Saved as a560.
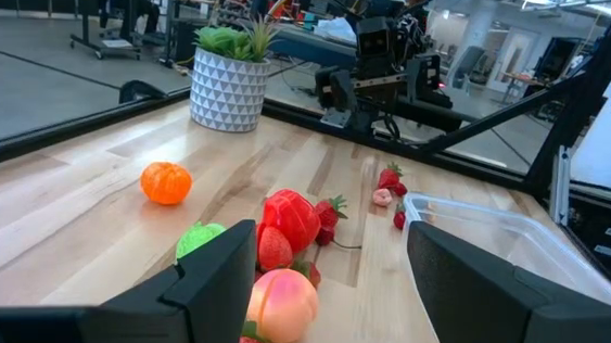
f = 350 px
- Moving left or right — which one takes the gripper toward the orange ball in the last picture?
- Left
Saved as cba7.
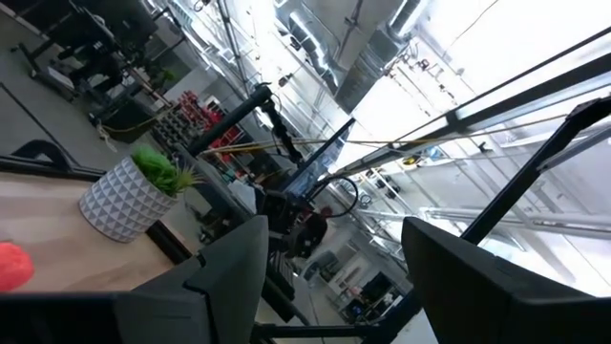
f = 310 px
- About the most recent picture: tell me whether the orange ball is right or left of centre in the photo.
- Left
